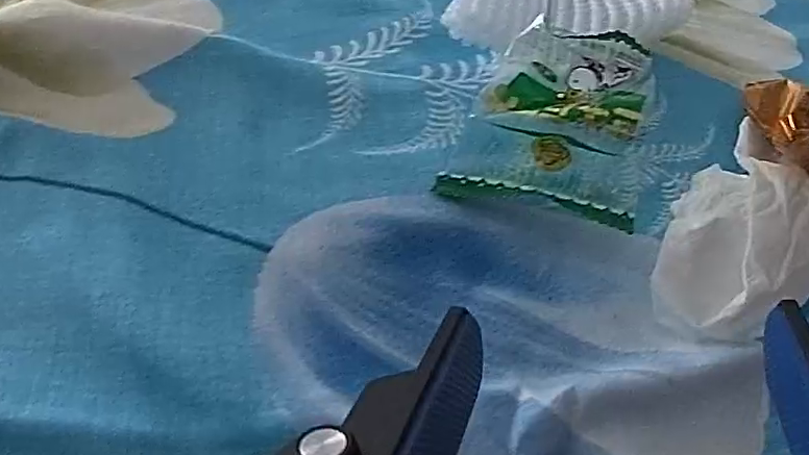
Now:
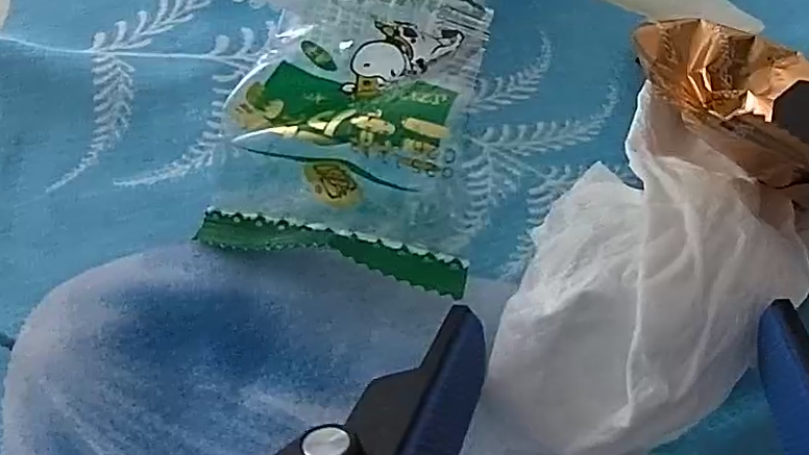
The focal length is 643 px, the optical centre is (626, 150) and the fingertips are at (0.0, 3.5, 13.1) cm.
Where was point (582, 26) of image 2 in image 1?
[685, 86]
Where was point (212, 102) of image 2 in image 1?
[428, 108]
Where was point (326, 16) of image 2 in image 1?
[547, 48]
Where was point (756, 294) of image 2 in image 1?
out of view
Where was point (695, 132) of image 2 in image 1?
[781, 152]
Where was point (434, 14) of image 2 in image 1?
[613, 55]
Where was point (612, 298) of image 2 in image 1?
[733, 223]
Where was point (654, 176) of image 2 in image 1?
[755, 165]
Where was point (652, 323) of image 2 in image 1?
[758, 238]
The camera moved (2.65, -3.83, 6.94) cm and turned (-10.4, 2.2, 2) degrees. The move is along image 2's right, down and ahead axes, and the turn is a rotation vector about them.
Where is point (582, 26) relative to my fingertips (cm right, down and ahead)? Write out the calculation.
Match in image 1: (685, 86)
Lens distortion: small
Corrected for the turn = (685, 86) rotated by (10.4, -2.2, -2) degrees = (657, -37)
Shift in x = 657 - 582 = 75 px
Pixels from centre = 657 - 626 = 31 px
Depth = (focal length * move right - pixels from centre * move ahead) / shift = (643 * 2.65 - 31 * 6.94) / 75 = (1703.95 - 215.14) / 75 = 1488.81 / 75 = 19.9 cm
Right of the camera = (x - centre x) * depth / focal length = (582 - 626) * 19.9 / 643 = -1.4 cm
Down from the camera = (y - centre y) * depth / focal length = (26 - 150) * 19.9 / 643 = -3.8 cm
From the fingertips = (right, down, depth) - fingertips = (-1.4, -3.8, 19.9) - (0.0, 3.5, 13.1) = (-1.4, -7.3, 6.8) cm
Between the fingers? no
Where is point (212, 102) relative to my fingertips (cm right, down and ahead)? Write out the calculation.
Match in image 1: (428, 108)
Lens distortion: too large to triangulate
Estimated depth ~ 13.7 cm
Right of the camera ~ -10.4 cm
Down from the camera ~ -1.2 cm
From the fingertips = (right, down, depth) - fingertips = (-10.4, -1.2, 13.7) - (0.0, 3.5, 13.1) = (-10.4, -4.7, 0.6) cm
Between the fingers? no
